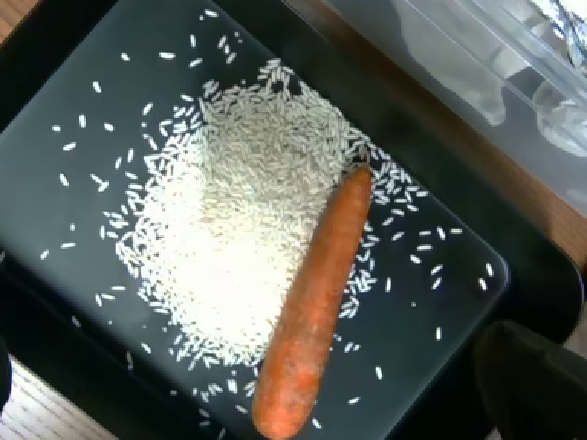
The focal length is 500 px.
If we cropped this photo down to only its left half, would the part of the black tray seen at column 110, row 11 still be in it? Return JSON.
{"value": "yes"}
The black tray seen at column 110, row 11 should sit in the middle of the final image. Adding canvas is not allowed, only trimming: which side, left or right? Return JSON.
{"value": "right"}
